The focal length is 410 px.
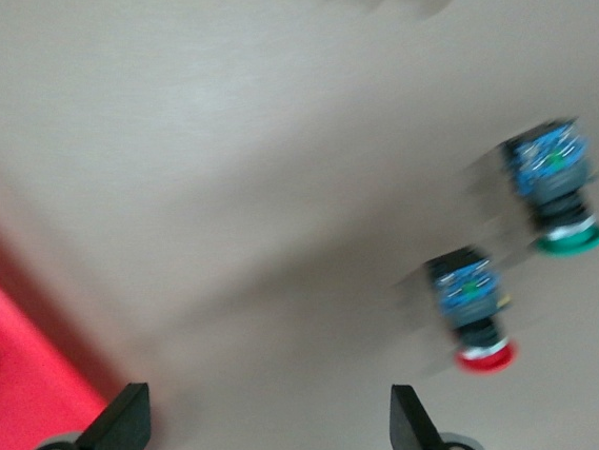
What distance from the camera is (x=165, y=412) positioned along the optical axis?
0.968 feet

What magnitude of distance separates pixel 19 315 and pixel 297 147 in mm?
196

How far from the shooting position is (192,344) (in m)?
0.284

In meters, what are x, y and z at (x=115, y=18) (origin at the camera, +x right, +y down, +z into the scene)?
(-0.105, -0.118, 0.234)

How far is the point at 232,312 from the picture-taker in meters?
0.280

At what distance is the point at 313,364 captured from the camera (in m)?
0.293

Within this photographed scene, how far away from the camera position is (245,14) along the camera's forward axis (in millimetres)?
237

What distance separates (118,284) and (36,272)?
0.174 feet

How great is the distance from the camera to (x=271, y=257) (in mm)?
272

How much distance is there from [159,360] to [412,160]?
221 millimetres

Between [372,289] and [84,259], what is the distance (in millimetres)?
193

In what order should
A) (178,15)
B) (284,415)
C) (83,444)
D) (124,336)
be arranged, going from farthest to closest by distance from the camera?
(284,415) > (124,336) > (178,15) > (83,444)

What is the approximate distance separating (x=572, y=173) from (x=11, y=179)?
0.339m

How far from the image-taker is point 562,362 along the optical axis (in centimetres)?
30.3

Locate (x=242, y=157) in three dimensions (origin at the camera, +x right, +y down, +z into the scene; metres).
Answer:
(-0.035, -0.042, 0.256)

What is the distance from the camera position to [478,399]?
0.307 meters

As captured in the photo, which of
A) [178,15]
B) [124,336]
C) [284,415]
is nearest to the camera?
[178,15]

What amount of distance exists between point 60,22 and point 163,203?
11.6 centimetres

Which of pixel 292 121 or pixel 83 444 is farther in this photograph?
pixel 292 121

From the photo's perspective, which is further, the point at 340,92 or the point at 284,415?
the point at 284,415

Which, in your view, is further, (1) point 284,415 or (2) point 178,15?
(1) point 284,415

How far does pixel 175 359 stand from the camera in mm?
286

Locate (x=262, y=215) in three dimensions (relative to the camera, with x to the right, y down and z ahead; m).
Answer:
(-0.024, -0.006, 0.265)
